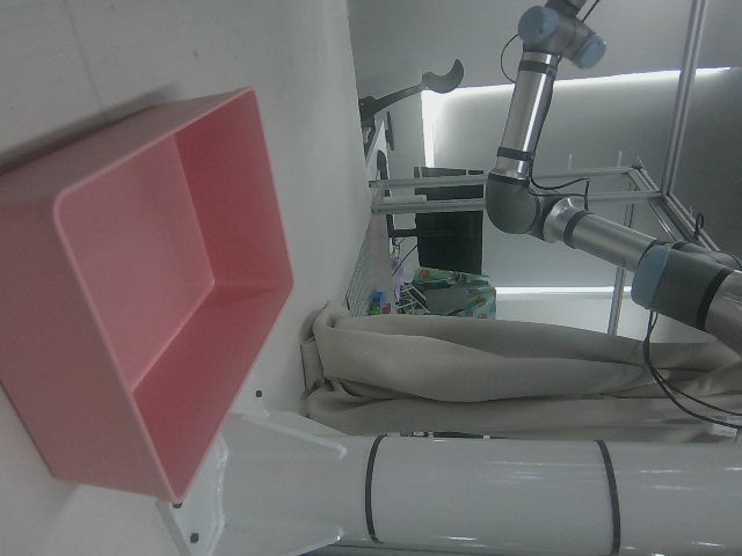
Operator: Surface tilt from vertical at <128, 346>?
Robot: about 89 deg
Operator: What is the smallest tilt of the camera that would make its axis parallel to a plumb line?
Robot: about 80 deg
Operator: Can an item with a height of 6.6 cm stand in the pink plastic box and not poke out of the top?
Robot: yes
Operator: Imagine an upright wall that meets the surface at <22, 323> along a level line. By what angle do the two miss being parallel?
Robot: about 5 deg
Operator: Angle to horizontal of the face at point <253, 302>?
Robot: about 88 deg
